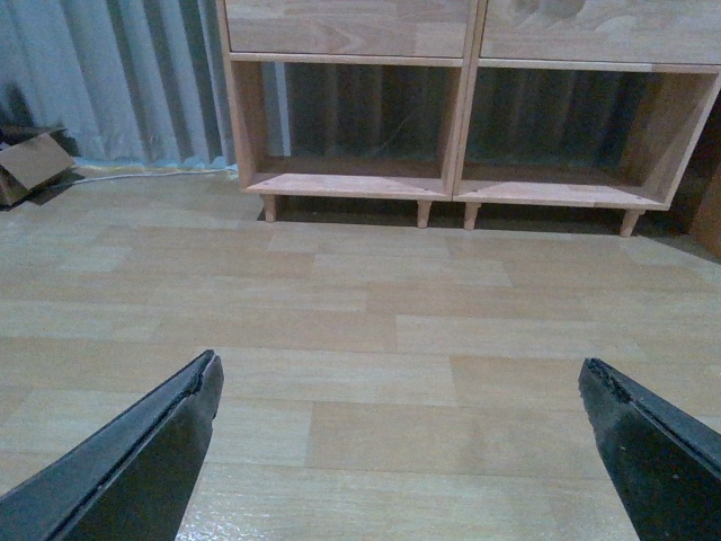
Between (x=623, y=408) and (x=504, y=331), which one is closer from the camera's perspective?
(x=623, y=408)

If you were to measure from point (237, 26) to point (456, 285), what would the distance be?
0.816 metres

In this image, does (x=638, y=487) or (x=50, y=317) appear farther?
(x=50, y=317)

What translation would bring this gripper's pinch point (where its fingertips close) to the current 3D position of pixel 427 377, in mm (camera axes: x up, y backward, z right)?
(-161, -718, 114)

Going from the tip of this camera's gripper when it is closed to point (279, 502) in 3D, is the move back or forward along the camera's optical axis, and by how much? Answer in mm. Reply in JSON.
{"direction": "forward", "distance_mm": 514}

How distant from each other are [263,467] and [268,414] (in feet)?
0.318

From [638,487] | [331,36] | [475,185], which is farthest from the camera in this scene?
[475,185]

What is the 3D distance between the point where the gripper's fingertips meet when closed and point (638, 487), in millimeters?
50

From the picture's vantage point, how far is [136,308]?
0.959 meters

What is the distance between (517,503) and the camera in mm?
620

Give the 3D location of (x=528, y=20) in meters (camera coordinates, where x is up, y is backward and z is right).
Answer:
(0.592, -1.030, 0.390)

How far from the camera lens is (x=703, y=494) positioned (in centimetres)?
7.0

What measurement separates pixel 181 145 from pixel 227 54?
0.687 m

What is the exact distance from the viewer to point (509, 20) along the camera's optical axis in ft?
3.394

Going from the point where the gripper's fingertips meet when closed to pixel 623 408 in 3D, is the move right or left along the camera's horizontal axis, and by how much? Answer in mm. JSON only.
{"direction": "right", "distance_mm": 42}

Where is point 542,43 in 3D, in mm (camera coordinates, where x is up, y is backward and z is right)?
(551, -1051, 430)

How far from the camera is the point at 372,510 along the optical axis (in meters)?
0.610

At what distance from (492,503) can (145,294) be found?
2.674ft

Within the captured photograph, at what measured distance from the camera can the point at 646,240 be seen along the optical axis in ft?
4.224

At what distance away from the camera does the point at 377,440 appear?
2.313 feet

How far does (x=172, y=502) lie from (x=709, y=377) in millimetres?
1022

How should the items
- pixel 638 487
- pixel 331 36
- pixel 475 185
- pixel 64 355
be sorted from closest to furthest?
pixel 638 487, pixel 64 355, pixel 331 36, pixel 475 185

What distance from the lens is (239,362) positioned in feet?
2.746

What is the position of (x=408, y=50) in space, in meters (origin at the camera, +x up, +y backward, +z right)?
(0.550, -1.085, 0.117)

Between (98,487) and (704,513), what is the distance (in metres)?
0.091

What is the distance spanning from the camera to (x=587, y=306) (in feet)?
3.295

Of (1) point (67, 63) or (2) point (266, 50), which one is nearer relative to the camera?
(2) point (266, 50)
